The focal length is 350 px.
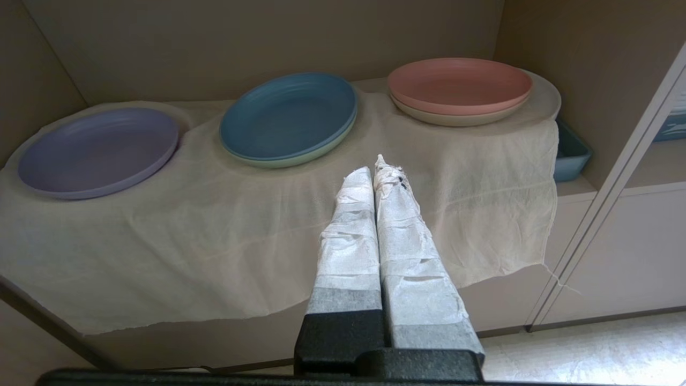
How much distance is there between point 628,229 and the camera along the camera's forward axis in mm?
517

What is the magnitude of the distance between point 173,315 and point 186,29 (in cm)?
45.3

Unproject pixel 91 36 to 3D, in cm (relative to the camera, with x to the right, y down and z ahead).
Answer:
(-41.6, -26.1, 55.4)

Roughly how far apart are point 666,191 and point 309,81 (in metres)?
0.52

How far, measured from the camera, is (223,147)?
458mm

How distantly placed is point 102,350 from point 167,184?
0.37 meters

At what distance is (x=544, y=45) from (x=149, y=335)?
768mm

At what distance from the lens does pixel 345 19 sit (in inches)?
22.74

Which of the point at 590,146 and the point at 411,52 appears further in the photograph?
the point at 411,52

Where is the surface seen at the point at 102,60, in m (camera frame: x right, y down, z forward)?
(-0.418, -0.232, 0.581)

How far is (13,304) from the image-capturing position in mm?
452

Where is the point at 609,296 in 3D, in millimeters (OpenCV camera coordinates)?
(505, 192, 654)

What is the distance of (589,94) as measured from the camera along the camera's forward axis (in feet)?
1.44

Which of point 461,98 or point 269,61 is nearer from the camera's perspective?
point 461,98

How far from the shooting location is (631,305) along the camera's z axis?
0.69 m

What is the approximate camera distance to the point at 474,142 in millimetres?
408

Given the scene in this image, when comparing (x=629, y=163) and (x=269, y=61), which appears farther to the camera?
(x=269, y=61)

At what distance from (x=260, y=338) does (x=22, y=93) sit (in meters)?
0.53

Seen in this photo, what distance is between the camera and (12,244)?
400mm

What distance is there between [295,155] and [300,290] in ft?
0.63

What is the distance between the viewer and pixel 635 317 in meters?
0.71
